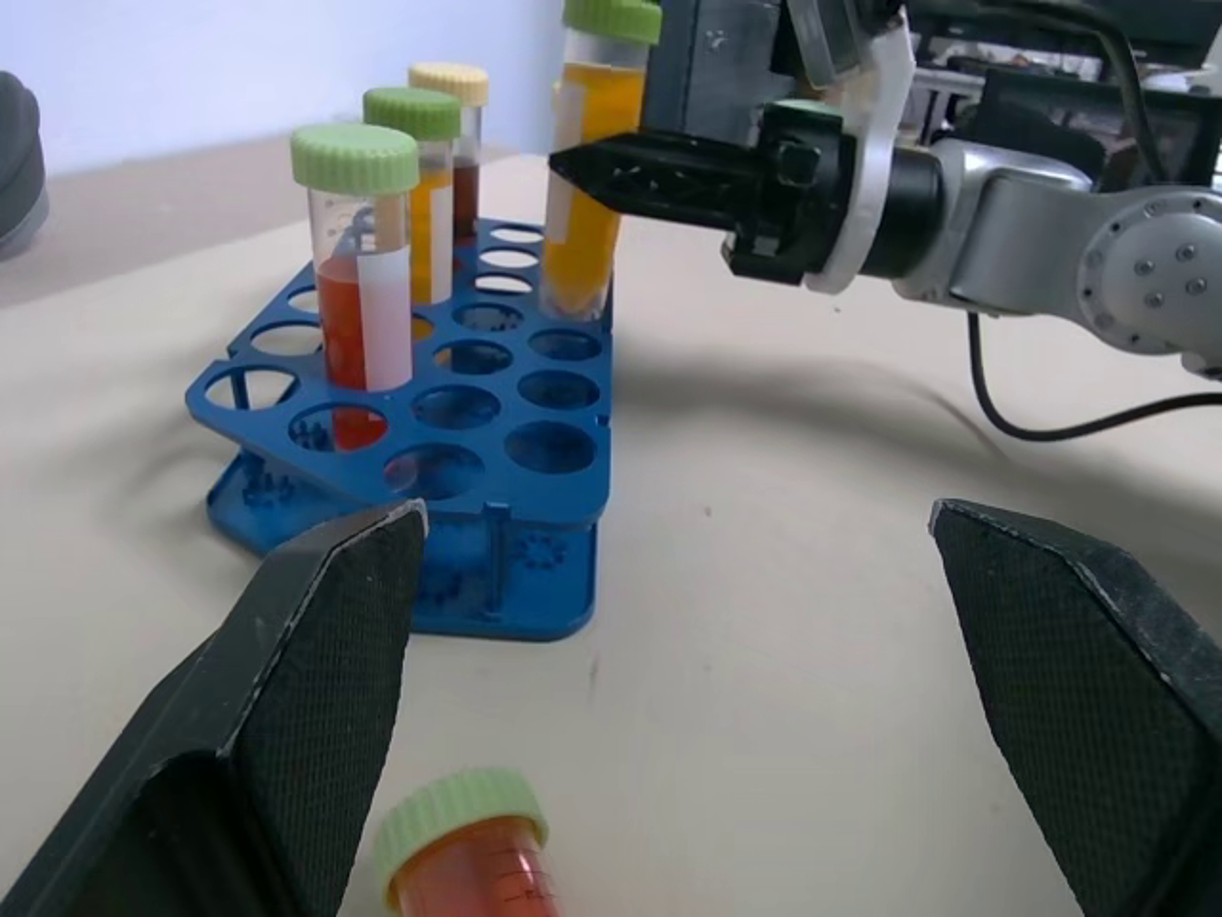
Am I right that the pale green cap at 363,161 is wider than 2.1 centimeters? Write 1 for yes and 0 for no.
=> 1
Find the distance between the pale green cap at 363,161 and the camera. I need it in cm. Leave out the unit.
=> 20.4
